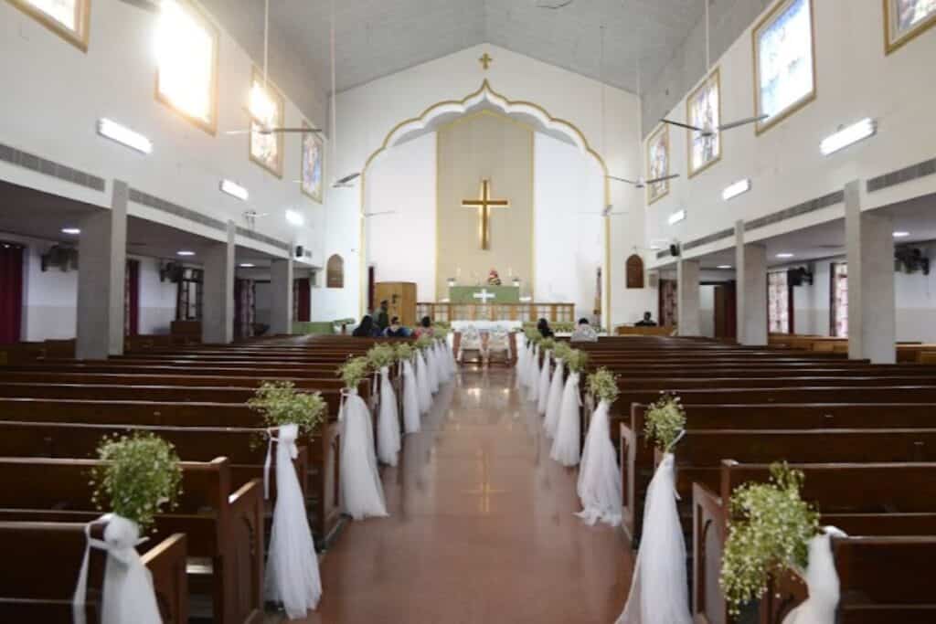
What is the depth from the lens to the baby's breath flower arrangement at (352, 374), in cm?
414.1
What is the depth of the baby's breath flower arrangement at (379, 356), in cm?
543.8
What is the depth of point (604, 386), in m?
4.020
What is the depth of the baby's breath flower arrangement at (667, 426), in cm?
275.2
